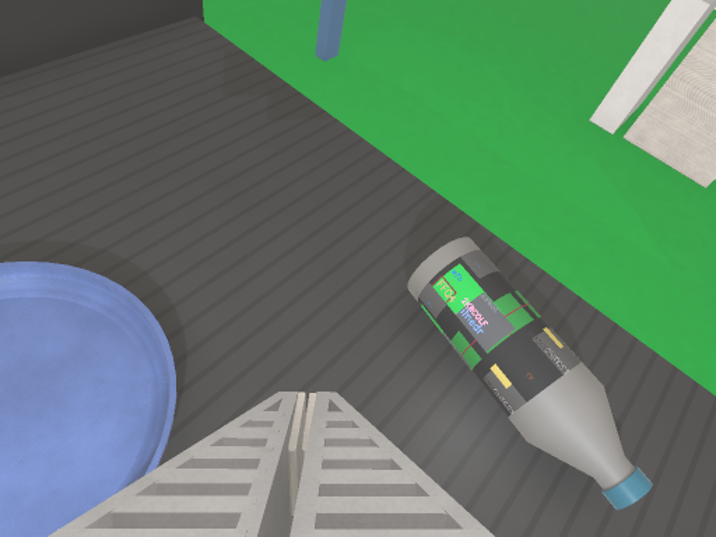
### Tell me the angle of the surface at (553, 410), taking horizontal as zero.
~45 deg

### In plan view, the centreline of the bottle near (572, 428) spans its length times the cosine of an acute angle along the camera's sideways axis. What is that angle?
~56 deg

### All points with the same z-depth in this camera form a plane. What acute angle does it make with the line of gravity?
~53 deg

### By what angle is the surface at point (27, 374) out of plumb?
~90 deg

